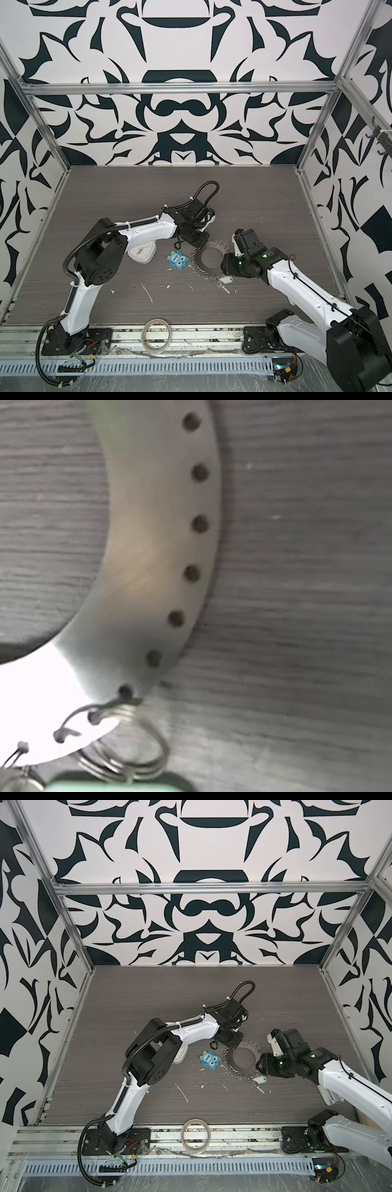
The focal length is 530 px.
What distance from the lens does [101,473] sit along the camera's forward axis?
13.5 centimetres

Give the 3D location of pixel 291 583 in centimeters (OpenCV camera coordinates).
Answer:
(2.1, -0.3, 13.5)

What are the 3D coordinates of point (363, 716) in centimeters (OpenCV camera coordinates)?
(3.7, 2.6, 13.9)

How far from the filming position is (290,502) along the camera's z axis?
0.431ft

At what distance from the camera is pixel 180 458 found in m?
0.13

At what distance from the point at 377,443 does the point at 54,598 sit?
8.6 cm

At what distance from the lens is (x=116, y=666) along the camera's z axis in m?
0.14

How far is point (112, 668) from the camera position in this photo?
141mm

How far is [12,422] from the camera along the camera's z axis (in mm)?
134

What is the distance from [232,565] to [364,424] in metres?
0.04

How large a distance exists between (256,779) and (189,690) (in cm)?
2.6

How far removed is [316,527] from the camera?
13.2 centimetres

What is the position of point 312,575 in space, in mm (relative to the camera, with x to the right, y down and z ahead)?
(25, -5, 134)

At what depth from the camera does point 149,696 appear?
144mm

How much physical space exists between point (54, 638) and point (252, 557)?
5.6cm

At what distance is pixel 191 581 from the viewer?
0.14 metres

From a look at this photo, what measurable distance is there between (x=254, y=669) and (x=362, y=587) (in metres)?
0.03
